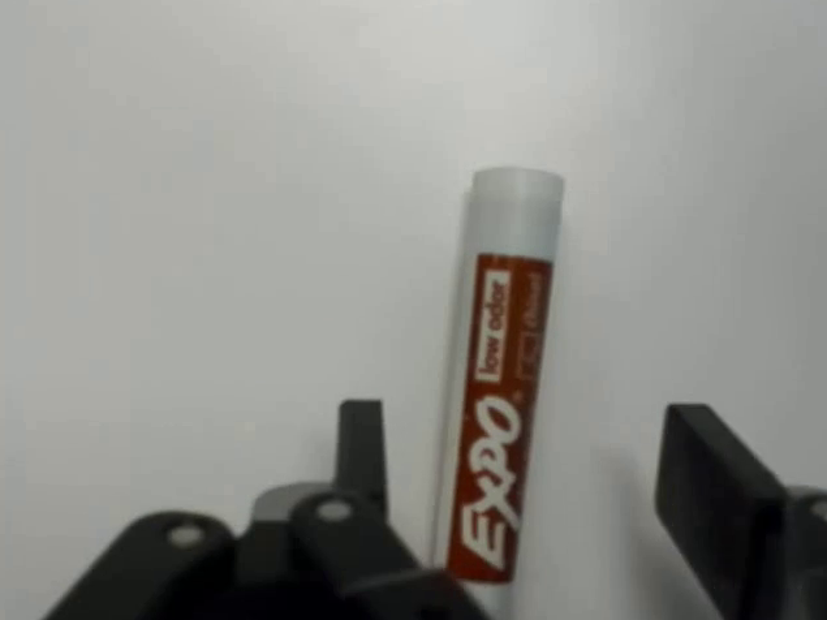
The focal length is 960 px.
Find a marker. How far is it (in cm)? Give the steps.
Pixel: (509, 249)
Edge pixels: (448, 390), (535, 401)
Span in the image = √((535 − 448)² + (401 − 390)²) = 88 px
True span ≈ 1.6 cm
Depth = focal length × true span ÷ span in the image = 960 × 1.6 ÷ 88 = 17.5 cm
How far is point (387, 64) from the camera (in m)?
0.20
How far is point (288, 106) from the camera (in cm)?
19.7
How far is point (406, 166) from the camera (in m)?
0.20
